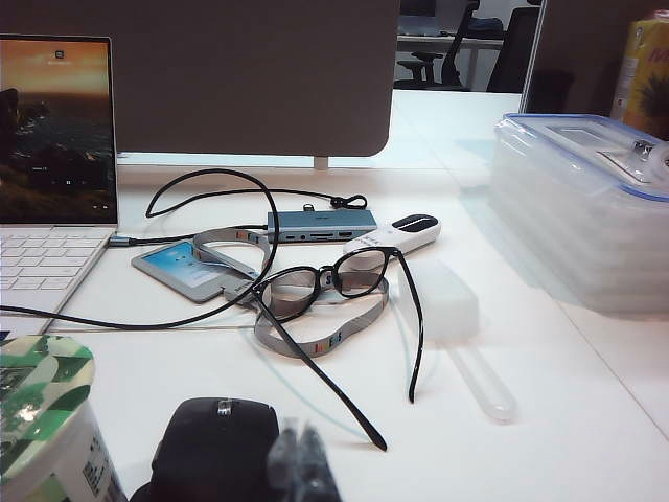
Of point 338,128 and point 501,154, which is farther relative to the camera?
point 338,128

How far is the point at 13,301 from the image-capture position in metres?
0.383

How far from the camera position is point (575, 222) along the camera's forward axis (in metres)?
0.431

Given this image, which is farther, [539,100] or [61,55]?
[539,100]

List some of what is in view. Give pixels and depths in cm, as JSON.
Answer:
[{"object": "black mouse", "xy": [214, 445], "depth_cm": 23.2}, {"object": "lanyard badge", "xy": [183, 267], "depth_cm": 45.0}, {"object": "hub", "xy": [319, 222], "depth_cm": 52.5}]

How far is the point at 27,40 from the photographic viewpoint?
488 millimetres

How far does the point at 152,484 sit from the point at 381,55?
0.602 m

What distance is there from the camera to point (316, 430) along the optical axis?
29.1 centimetres

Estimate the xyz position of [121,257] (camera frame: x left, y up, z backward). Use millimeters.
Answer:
(216, -8, -471)

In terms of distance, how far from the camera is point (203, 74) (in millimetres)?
659

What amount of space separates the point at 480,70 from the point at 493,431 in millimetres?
4402

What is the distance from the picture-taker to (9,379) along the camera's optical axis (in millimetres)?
183

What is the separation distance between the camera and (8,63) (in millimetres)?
488

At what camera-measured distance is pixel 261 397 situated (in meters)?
0.313

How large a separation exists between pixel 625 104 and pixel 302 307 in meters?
0.538

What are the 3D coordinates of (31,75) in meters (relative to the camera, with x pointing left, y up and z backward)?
(0.319, 0.179, -0.492)

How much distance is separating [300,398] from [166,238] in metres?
0.267

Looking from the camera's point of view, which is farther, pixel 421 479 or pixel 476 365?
pixel 476 365
